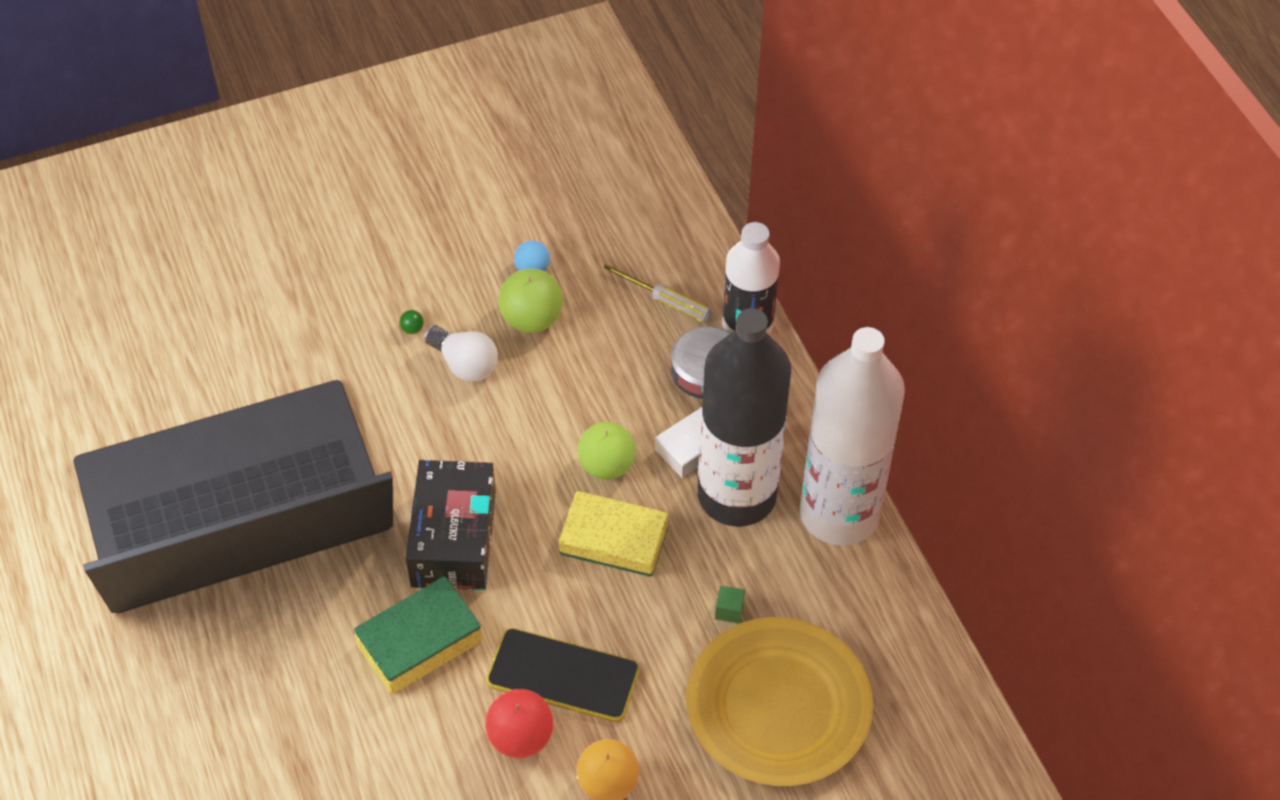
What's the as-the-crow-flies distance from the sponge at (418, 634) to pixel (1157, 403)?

Around 0.80 meters

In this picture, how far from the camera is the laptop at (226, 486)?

Around 2.17 meters

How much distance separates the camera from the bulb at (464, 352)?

Around 2.22 meters

